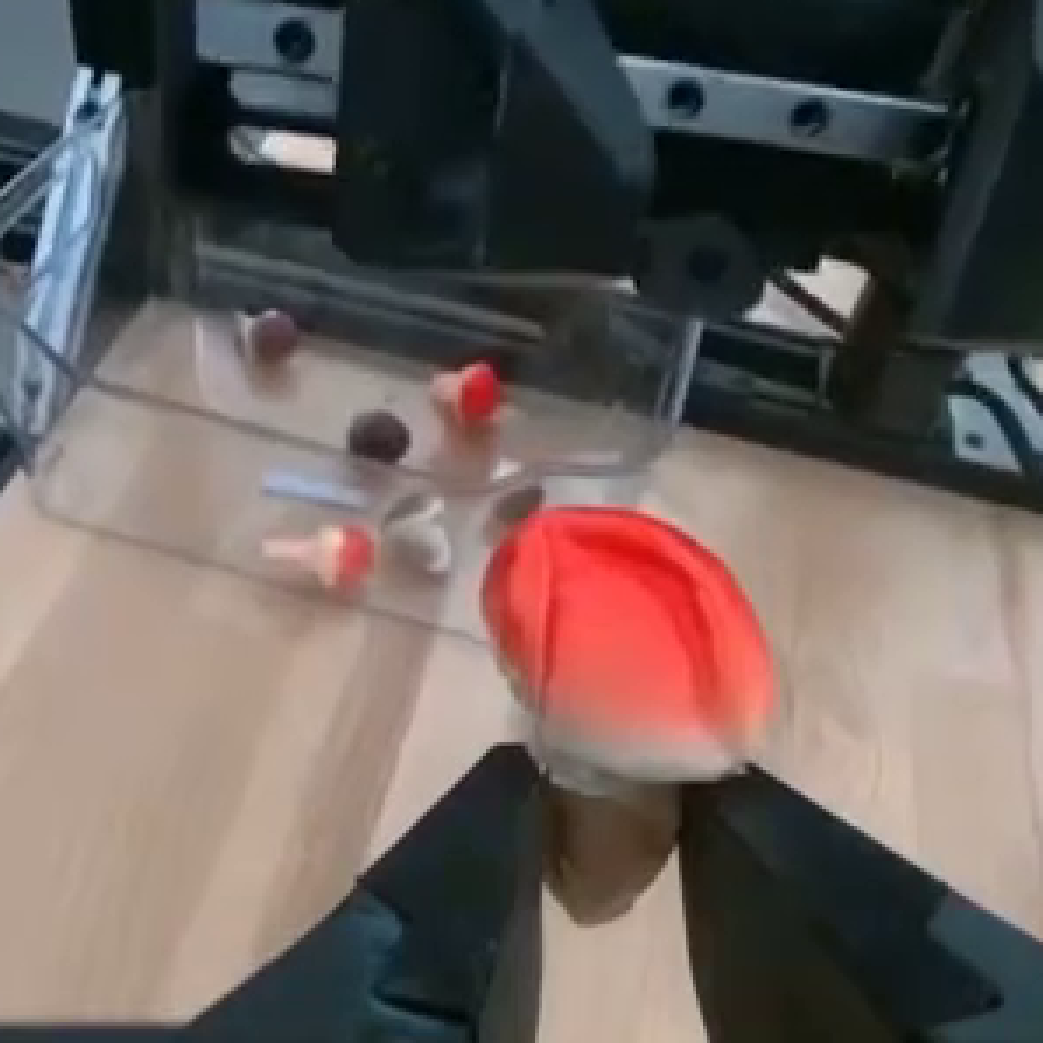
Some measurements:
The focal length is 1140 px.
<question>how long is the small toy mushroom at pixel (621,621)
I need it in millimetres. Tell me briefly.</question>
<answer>29 millimetres, roughly.</answer>
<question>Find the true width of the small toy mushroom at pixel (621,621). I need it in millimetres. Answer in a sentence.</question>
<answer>I'd estimate 21 millimetres.</answer>
